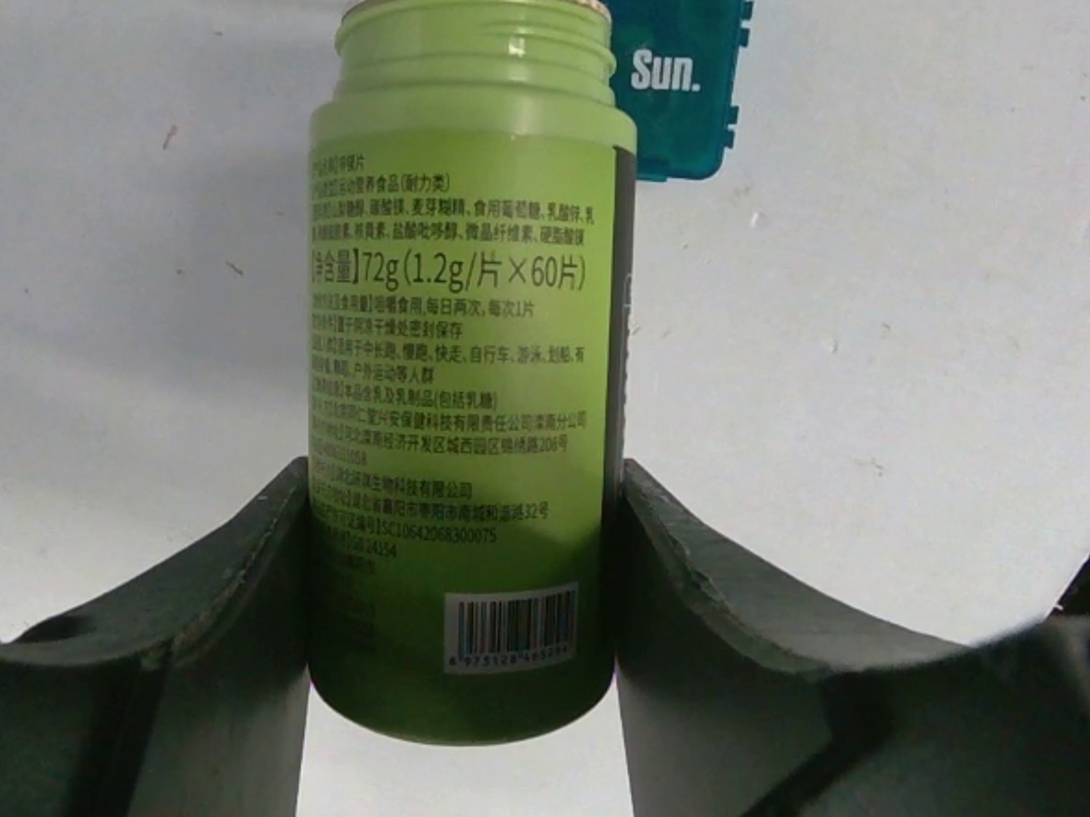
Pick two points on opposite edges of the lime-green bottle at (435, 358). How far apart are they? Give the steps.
Actual size ≈ 4.5 cm
Edges: (311, 358), (624, 358)
Size in pixels = 624 − 311 = 313 px
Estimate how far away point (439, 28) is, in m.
0.10
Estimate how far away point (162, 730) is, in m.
0.06
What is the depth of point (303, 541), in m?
0.10
